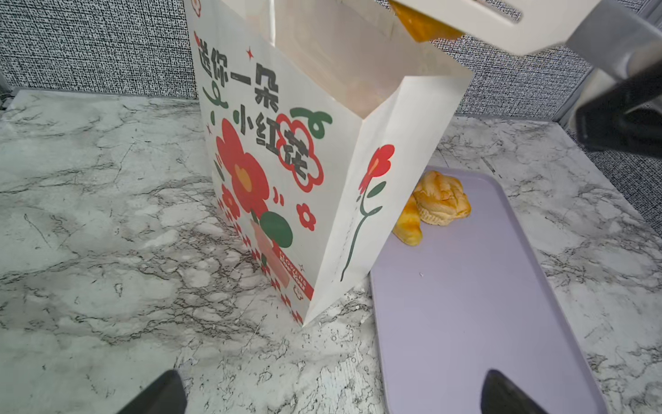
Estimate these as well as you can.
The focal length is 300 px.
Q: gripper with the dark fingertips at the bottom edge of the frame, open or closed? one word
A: open
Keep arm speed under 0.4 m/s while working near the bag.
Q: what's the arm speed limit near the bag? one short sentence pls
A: The arm speed limit near the bag is 0.4 m/s.
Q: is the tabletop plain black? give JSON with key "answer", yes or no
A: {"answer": "no"}
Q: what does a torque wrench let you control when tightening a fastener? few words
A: how much torque is applied
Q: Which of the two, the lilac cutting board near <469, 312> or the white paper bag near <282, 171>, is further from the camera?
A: the lilac cutting board
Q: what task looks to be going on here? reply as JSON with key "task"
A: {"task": "putting bread items into a paper bag"}
